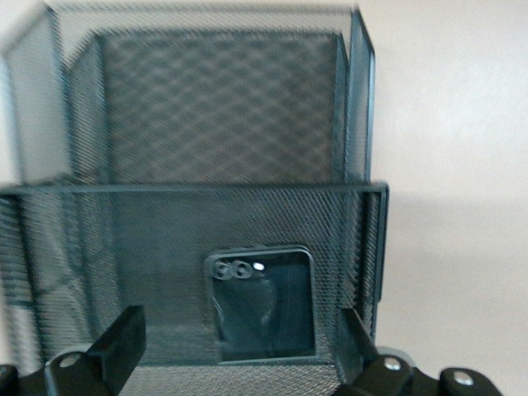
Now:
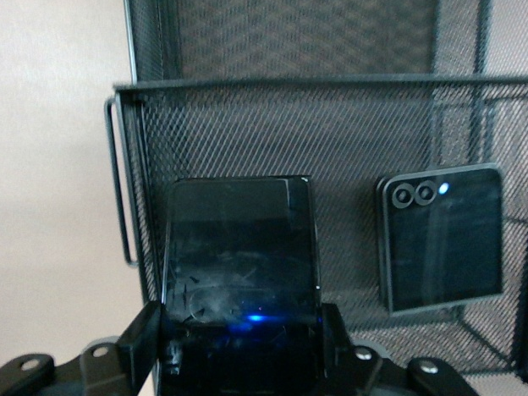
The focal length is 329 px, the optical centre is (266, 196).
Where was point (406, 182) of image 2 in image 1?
[226, 259]
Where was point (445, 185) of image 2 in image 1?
[261, 263]
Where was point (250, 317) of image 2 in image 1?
hidden
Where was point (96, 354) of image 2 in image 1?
on the gripper
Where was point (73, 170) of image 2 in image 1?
hidden
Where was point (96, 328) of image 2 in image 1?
hidden
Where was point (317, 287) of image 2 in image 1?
moved
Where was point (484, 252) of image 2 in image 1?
[298, 319]
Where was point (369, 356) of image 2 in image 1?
on the gripper
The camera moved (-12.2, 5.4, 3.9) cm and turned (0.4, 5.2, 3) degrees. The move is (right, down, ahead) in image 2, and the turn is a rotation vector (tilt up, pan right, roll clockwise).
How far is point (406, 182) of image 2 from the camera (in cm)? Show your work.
Match in image 1: (226, 259)
Lens distortion: small
Without the rotation = (226, 259) rotated by (-0.4, -5.2, -3) degrees = (199, 265)
Parallax in x = 199 - 406 = -207 px
Pixels from centre = 199 - 266 = -67 px
Depth = (focal length × move right - pixels from centre × move ahead) / parallax = (329 × (-12.2) - (-67) × 3.9) / (-207) = (-4013.8 - (-261.3)) / (-207) = -3752.5 / (-207) = 18.1 cm
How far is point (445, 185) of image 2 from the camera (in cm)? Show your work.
Match in image 1: (261, 263)
Lens distortion: small
Without the rotation = (261, 263) rotated by (-0.4, -5.2, -3) degrees = (235, 267)
Parallax in x = 235 - 445 = -210 px
Pixels from centre = 235 - 266 = -31 px
Depth = (focal length × move right - pixels from centre × move ahead) / parallax = (329 × (-12.2) - (-31) × 3.9) / (-210) = (-4013.8 - (-120.9)) / (-210) = -3892.9 / (-210) = 18.5 cm
